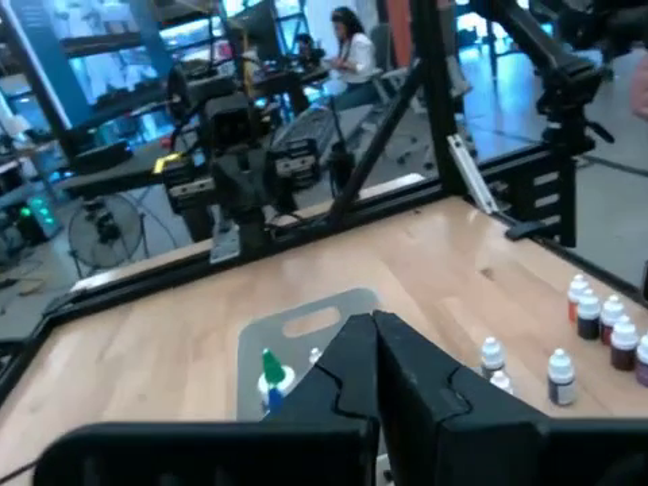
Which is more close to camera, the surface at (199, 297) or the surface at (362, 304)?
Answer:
surface at (362, 304)
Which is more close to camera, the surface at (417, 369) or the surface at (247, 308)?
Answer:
surface at (417, 369)
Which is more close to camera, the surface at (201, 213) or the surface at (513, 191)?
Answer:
surface at (513, 191)
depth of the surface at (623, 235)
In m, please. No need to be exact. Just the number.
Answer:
1.96
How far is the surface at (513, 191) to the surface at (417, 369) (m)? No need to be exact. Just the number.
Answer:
0.80
